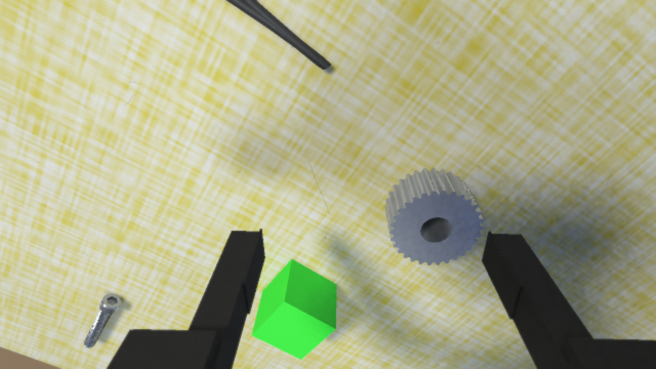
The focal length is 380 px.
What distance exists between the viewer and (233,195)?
0.167 meters

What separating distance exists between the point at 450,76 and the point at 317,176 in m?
0.065

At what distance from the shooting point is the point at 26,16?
13.3cm

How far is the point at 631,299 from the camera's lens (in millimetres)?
189

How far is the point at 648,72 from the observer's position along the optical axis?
0.135 meters

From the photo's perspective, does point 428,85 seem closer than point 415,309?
Yes

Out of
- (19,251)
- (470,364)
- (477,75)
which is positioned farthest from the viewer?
(470,364)

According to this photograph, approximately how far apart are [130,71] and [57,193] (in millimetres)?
72

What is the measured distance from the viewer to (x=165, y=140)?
0.508ft

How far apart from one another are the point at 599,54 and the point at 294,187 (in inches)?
4.81

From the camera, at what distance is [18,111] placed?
0.150 m

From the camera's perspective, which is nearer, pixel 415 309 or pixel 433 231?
pixel 433 231

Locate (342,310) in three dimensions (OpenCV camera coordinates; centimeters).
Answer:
(0.8, 6.6, 20.0)

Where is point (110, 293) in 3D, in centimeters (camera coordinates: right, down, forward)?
(-11.4, 5.7, 20.0)

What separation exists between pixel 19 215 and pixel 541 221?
0.779 feet

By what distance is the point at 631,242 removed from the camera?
0.563 feet

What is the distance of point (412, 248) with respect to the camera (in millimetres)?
154

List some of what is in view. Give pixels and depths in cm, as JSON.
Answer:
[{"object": "gear", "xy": [425, 204], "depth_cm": 14.4}, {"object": "bolt", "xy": [107, 310], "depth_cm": 19.2}, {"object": "block", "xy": [296, 311], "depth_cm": 16.2}]
